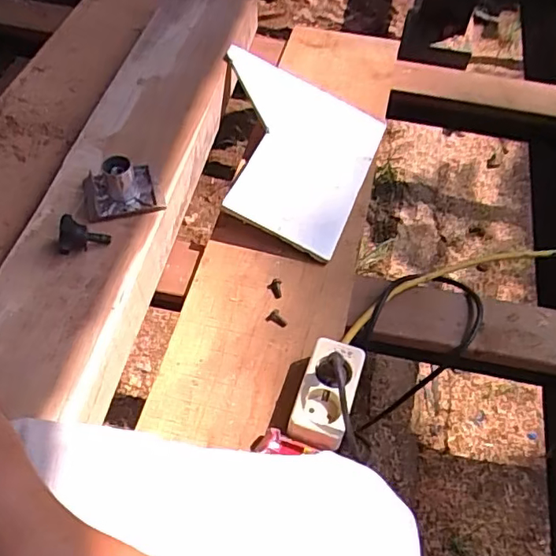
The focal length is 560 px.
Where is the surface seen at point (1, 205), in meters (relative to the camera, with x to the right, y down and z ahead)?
(-0.367, -0.096, 0.744)

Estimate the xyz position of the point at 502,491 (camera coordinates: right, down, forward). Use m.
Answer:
(0.633, 0.605, 1.561)

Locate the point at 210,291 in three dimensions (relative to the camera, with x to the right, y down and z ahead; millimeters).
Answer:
(-83, 18, 690)

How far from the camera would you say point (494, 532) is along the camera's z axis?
4.830 feet

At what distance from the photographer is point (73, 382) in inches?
20.83

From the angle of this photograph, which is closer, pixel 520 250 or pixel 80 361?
pixel 80 361

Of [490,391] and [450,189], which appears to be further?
[450,189]

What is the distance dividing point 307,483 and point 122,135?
528 mm

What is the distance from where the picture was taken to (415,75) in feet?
3.457

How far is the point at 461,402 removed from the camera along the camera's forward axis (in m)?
1.741

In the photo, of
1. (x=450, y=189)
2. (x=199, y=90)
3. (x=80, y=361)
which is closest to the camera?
(x=80, y=361)

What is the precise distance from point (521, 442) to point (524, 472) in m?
0.094

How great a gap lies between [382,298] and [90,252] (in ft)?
1.157

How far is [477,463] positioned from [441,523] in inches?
9.83

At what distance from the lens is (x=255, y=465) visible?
45.4 centimetres

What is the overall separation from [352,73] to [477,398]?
113.8cm

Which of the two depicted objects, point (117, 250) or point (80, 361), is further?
point (117, 250)

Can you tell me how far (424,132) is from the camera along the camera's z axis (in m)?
2.628

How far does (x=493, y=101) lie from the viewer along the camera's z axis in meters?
1.064

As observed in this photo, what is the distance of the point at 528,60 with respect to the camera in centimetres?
186.4

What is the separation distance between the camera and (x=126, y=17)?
3.451ft

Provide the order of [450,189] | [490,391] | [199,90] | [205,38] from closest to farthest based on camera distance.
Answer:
[199,90] → [205,38] → [490,391] → [450,189]

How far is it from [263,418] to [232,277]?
194mm
